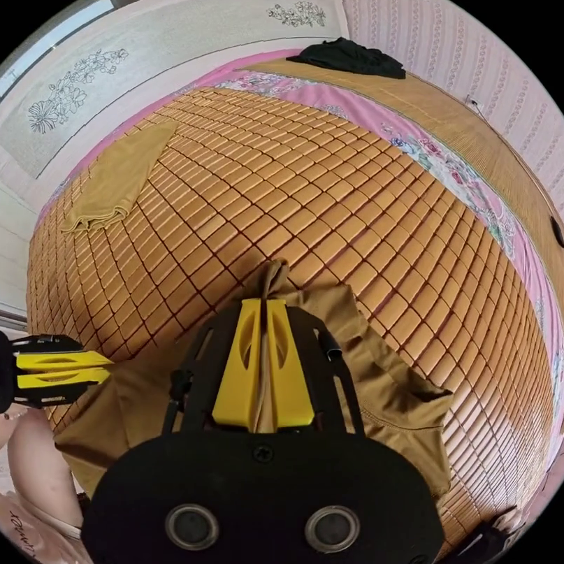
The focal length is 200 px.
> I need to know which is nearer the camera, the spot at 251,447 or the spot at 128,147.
The spot at 251,447
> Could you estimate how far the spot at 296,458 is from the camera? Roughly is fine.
About 4 cm
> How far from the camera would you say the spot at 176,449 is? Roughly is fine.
About 4 cm
